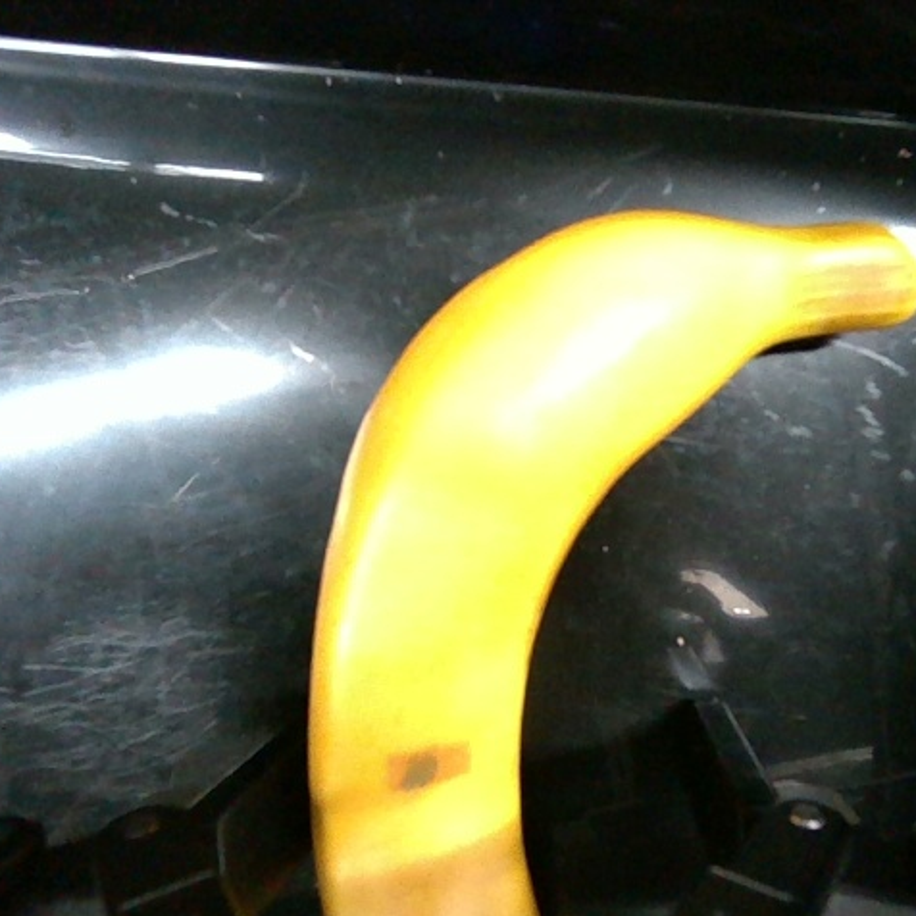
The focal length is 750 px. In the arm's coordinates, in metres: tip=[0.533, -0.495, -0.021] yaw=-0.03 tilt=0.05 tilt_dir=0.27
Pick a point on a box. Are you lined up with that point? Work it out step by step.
Box: pixel (116, 289)
Where the gripper would land: (515, 752)
Gap right in the image: about -0.070 m
Gap up in the image: about 0.099 m
Image right, in the arm's axes = (cos(yaw), sin(yaw)) = (cos(-0.03), sin(-0.03)) = (1.000, -0.030)
Image up, in the arm's axes = (-sin(yaw), cos(yaw)) = (0.030, 1.000)
Move = gap right * image right + gap up * image up = -0.070 * (1.000, -0.030) + 0.099 * (0.030, 1.000) = (-0.067, 0.101) m
New position = tip + move = (0.533, -0.495) + (-0.067, 0.101) = (0.466, -0.394) m
Length of the move = sqrt((-0.067)^2 + 0.101^2) = 0.121 m
Lined up (within 0.02 m)? 0.121 >= 0.02, so no
